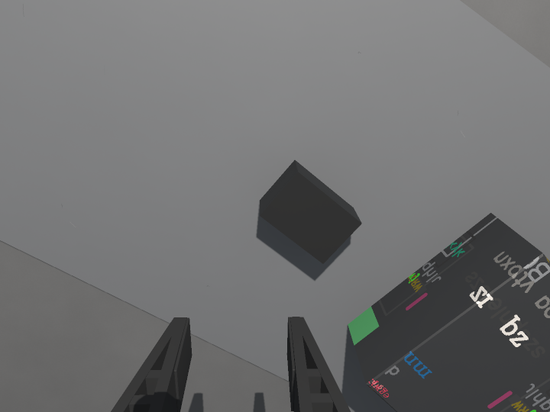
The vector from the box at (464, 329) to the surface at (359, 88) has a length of 13.4 cm.
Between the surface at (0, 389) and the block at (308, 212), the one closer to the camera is the block at (308, 212).
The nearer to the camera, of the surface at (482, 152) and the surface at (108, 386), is the surface at (482, 152).
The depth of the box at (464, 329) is 23.8 cm.
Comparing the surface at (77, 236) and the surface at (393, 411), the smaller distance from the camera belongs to the surface at (77, 236).
